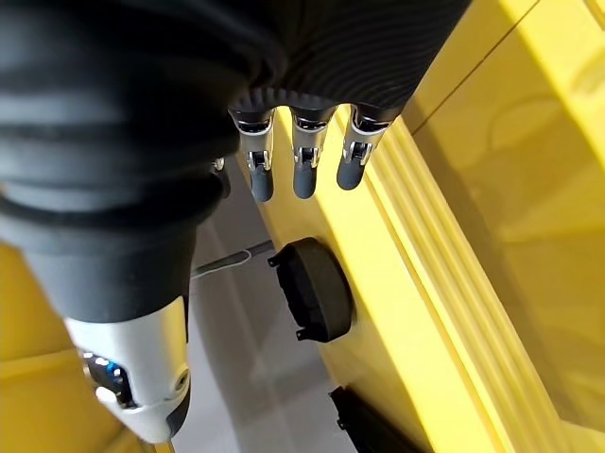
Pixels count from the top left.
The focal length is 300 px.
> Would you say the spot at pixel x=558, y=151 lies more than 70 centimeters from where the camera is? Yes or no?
no
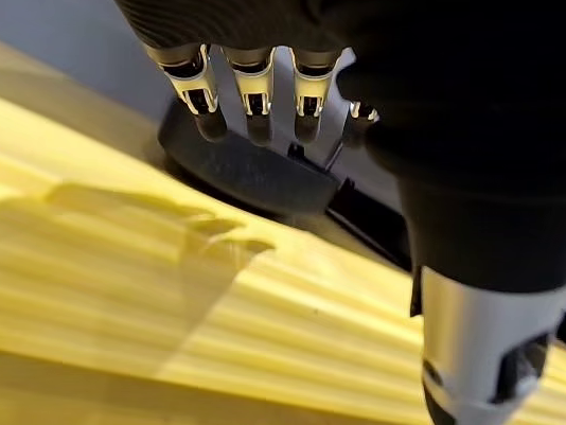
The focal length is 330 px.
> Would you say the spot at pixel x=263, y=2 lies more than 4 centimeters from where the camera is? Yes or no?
yes
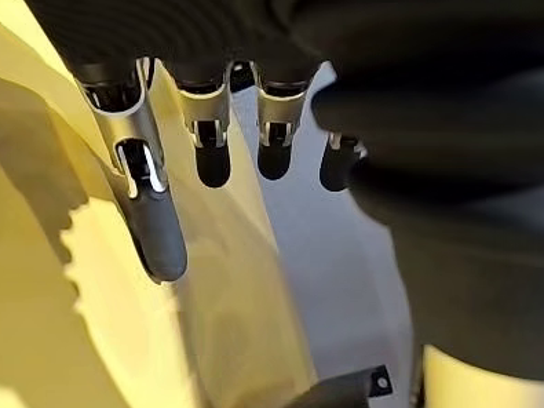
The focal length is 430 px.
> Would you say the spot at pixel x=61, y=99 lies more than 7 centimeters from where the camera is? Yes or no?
yes
